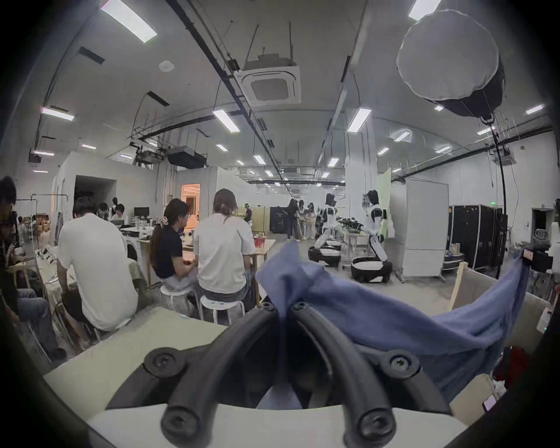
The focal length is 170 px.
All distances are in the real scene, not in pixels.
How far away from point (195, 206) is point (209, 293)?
6343 millimetres

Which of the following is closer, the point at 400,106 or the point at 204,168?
the point at 400,106

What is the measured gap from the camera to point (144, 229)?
1.86 meters

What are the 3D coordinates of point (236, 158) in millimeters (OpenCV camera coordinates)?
(-2091, -3142, 7356)

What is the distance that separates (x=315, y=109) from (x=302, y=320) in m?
6.52

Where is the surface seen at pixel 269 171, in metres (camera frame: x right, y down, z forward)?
(-0.553, -2.589, 7.743)

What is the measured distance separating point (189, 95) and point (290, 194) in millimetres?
5947

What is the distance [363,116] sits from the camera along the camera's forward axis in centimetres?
299.1

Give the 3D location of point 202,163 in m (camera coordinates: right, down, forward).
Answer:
(-3.351, -2.630, 6.335)

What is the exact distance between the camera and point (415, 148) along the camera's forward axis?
5.29 meters

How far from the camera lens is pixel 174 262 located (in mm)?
1056

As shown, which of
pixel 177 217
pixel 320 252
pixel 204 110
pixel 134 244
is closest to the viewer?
pixel 177 217

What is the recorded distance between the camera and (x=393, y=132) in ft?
16.67

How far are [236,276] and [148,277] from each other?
168.1cm

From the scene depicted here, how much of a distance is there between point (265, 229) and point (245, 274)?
612.0cm

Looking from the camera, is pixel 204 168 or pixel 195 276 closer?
pixel 195 276

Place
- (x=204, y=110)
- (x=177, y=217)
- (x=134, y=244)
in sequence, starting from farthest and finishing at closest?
(x=204, y=110), (x=134, y=244), (x=177, y=217)

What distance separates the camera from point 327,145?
20.973 ft

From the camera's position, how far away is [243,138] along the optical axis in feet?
21.09

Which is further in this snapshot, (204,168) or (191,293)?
(204,168)

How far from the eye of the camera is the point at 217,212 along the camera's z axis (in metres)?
1.16

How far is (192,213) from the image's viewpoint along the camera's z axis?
6.51 meters

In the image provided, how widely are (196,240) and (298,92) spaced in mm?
2878
